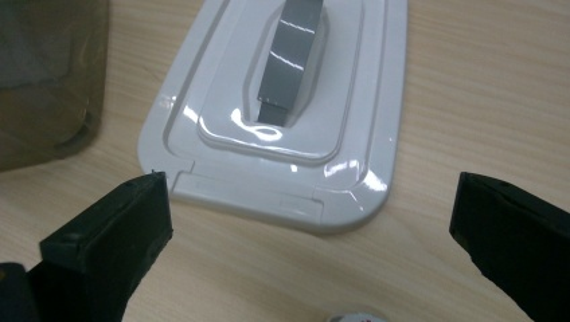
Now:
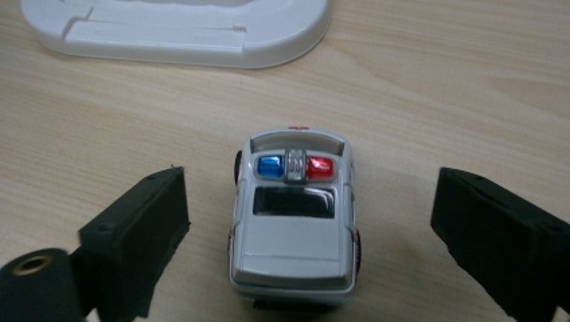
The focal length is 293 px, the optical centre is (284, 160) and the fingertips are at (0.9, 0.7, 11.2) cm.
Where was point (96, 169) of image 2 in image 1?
[199, 318]
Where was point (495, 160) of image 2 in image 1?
out of view
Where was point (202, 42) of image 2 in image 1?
[286, 209]
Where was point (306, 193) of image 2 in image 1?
out of view
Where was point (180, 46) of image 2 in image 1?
[268, 211]
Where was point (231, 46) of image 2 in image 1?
[311, 216]
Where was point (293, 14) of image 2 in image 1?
[361, 194]
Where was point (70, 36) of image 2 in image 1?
[177, 188]
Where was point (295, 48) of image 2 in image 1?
[362, 222]
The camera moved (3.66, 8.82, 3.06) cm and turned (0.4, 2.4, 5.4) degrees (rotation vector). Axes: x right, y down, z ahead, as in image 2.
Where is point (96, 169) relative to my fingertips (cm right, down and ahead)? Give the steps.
Match in image 1: (199, 318)
Lens distortion: small
Corrected for the turn = (199, 318) rotated by (-0.4, -2.4, -5.4) degrees = (201, 331)
Parallax in y = 331 − 169 = 162 px
Pixels from centre = 331 − 160 = 171 px
Depth = (focal length × move down − pixels from centre × move ahead) ÷ parallax = (293 × 8.82 − 171 × 3.06) ÷ 162 = (2584.26 − 523.26) ÷ 162 = 2061 ÷ 162 = 12.7 cm
Right of the camera = (x − centre x) × depth ÷ focal length = (96 − 284) × 12.7 ÷ 293 = -8.1 cm
Down from the camera = (y − centre y) × depth ÷ focal length = (169 − 160) × 12.7 ÷ 293 = 0.4 cm
Offset = (right, down, depth) − fingertips = (-8.1, 0.4, 12.7) − (0.9, 0.7, 11.2) = (-9.0, -0.3, 1.5) cm
Between the fingers? no
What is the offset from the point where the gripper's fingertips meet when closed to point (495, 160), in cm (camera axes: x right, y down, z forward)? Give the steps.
Match in image 1: out of view, so can't triangulate
Estimated depth ≈ 12.1 cm
Right of the camera = (x − centre x) × depth ÷ focal length = (495 − 284) × 12.1 ÷ 293 = 8.7 cm
Down from the camera = (y − centre y) × depth ÷ focal length = (160 − 160) × 12.1 ÷ 293 = 0.0 cm
Offset = (right, down, depth) − fingertips = (8.7, 0.0, 12.1) − (0.9, 0.7, 11.2) = (7.8, -0.7, 0.9) cm
Between the fingers? no
